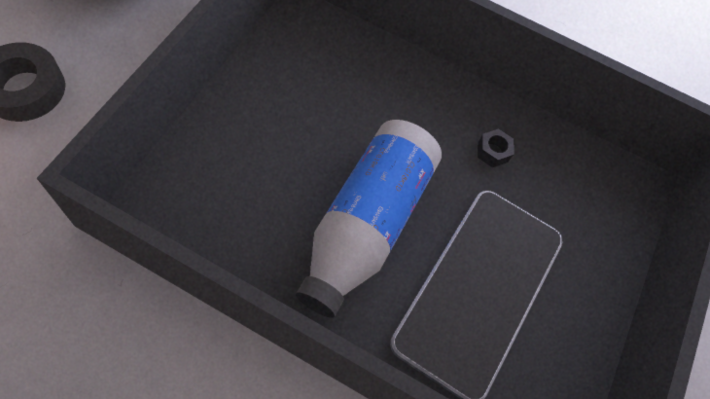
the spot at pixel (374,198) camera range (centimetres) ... 39
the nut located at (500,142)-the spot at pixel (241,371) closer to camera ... spot at pixel (241,371)
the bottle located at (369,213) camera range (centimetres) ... 39
